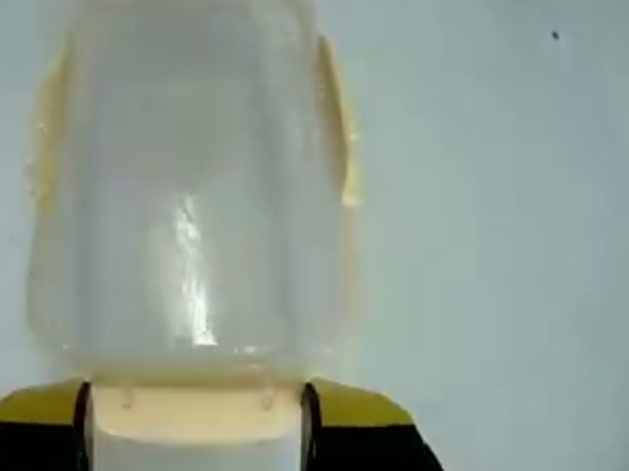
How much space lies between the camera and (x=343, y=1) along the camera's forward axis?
300 mm

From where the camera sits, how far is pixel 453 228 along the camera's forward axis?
0.268 meters

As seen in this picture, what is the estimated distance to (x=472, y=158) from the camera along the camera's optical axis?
0.290 metres

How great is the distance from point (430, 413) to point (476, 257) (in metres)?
0.096

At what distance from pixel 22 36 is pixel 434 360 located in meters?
0.318

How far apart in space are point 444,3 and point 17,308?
0.385 meters

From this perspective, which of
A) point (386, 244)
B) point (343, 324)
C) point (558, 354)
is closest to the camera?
point (343, 324)

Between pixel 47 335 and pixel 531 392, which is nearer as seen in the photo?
pixel 47 335

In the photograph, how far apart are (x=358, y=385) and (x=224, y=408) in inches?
4.53

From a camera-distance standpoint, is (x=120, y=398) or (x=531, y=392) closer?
(x=120, y=398)

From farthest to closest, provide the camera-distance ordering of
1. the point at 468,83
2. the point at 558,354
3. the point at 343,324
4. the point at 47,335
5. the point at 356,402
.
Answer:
the point at 468,83
the point at 558,354
the point at 343,324
the point at 47,335
the point at 356,402

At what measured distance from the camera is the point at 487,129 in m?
0.303

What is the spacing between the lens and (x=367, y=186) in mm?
256

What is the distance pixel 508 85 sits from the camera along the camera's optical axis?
1.078 ft

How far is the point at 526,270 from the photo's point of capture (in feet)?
0.918

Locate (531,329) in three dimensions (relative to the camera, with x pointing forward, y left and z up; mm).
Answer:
(269, -147, -63)

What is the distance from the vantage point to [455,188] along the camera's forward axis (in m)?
0.277

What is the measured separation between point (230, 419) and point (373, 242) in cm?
14.5

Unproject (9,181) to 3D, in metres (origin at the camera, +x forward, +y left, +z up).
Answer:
(0.193, 0.158, 0.026)

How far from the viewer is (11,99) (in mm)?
205

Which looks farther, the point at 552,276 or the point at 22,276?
the point at 552,276

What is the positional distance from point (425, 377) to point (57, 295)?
19.6 cm

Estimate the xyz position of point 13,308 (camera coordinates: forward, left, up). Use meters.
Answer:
(0.179, 0.142, -0.039)
